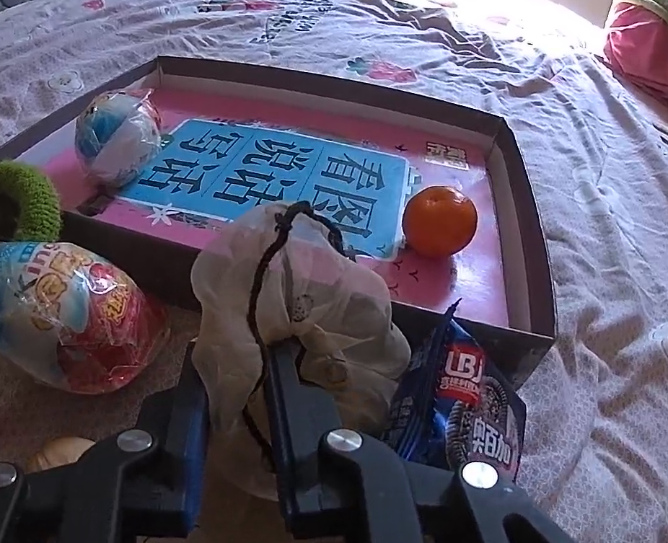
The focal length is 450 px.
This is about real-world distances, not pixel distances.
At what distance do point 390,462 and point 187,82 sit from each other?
36.3 centimetres

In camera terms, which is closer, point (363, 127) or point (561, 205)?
point (561, 205)

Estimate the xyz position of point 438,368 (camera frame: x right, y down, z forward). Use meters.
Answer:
(0.030, 0.027, 0.123)

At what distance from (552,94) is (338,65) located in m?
0.273

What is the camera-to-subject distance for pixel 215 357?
106mm

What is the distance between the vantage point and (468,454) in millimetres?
109

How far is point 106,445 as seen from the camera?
2.82 inches

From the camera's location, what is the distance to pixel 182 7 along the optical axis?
1.670 feet

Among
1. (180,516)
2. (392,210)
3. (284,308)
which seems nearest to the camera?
(180,516)

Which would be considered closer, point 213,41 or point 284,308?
point 284,308

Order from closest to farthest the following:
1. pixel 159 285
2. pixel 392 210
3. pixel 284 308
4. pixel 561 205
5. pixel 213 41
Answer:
pixel 284 308, pixel 159 285, pixel 392 210, pixel 561 205, pixel 213 41

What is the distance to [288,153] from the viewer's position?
0.284 metres

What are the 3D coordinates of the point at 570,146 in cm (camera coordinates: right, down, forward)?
(23.1, -11.1, 36.9)

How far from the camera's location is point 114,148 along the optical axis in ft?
0.676

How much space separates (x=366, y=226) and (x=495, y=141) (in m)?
0.157

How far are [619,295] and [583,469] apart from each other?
0.398ft

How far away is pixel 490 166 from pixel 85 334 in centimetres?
28.7

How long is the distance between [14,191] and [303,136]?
0.663 ft

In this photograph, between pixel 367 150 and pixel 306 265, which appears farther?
pixel 367 150

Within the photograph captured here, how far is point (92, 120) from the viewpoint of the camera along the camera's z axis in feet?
0.664

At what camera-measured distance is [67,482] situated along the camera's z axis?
0.213ft

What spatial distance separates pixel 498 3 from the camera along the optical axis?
0.858m

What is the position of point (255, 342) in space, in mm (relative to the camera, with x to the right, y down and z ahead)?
(-19, 18, 108)
